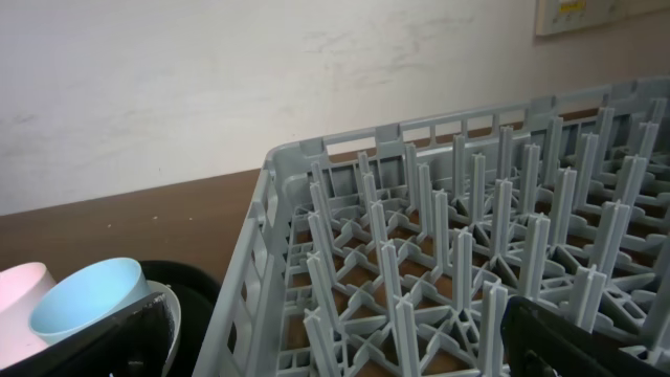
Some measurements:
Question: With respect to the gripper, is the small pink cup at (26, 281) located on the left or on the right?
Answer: left

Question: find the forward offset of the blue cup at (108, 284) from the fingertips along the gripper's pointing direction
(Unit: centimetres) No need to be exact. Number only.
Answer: 15

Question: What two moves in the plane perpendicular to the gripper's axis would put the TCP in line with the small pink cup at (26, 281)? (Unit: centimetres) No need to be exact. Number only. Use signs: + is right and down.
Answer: -27, 13

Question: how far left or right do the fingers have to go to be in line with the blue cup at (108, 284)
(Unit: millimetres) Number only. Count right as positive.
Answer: -191

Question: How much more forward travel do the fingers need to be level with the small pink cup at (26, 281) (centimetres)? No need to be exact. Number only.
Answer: 16

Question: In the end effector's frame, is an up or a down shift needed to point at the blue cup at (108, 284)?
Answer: down

